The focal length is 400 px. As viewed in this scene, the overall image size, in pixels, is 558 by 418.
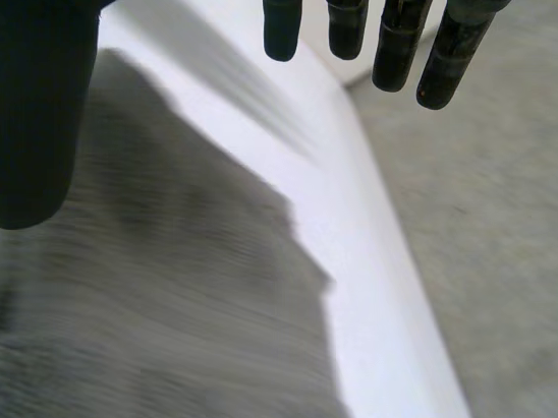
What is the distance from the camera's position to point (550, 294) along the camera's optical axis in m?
0.548

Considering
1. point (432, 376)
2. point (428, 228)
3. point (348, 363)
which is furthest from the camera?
point (428, 228)

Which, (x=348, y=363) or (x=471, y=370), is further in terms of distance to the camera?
(x=471, y=370)

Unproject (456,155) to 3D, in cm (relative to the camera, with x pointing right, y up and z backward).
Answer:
(30.1, 9.2, -68.4)

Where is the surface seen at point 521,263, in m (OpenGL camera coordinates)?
(0.345, -0.078, -0.578)

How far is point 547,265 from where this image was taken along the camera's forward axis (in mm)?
560

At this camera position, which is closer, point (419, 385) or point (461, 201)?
point (419, 385)

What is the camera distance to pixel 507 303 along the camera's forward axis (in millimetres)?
573

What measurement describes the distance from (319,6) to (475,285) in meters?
0.521

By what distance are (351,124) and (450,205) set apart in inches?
8.99

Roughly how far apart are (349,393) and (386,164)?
20.87 inches

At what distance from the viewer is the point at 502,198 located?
2.036ft

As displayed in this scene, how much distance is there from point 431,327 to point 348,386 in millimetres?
328

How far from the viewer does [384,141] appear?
775mm

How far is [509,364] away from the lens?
549 millimetres

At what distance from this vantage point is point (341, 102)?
2.504 feet

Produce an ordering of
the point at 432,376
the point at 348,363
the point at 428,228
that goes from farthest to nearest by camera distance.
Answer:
the point at 428,228 > the point at 432,376 > the point at 348,363

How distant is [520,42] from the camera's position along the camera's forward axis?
0.682m

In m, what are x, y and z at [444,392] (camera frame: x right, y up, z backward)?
(0.202, -0.224, -0.499)

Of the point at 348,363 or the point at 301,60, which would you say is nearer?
the point at 348,363

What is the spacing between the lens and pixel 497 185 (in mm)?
630

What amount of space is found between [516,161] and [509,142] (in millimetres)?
34

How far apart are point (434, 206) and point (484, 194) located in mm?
77
